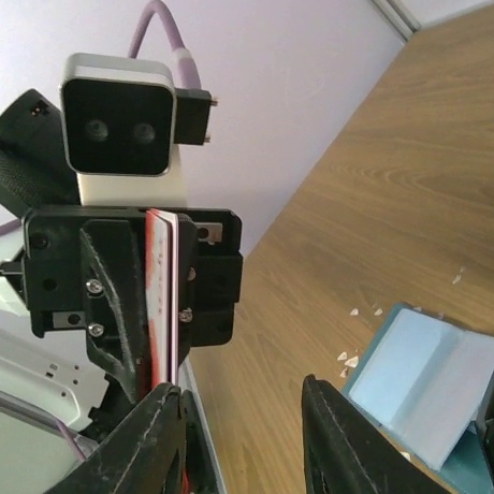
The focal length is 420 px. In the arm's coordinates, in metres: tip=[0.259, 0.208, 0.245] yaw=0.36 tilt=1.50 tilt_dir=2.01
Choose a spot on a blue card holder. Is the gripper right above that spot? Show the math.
Blue card holder: pixel (466, 473)
Going straight down, the gripper lands: right of the picture
Error right in the picture: about -0.040 m
Error up in the picture: about 0.089 m
Picture right, in the arm's axes = (cos(yaw), sin(yaw)) = (cos(0.36), sin(0.36)) = (0.936, 0.352)
Picture up, in the arm's axes = (-sin(yaw), cos(yaw)) = (-0.352, 0.936)
Move = error right * picture right + error up * picture up = -0.040 * (0.936, 0.352) + 0.089 * (-0.352, 0.936) = (-0.069, 0.069) m
Target = tip + move = (0.259, 0.208) + (-0.069, 0.069) = (0.190, 0.277) m
Distance to move = sqrt((-0.069)^2 + 0.069^2) = 0.098 m
Lined up (within 0.02 m)? 0.098 >= 0.02, so no
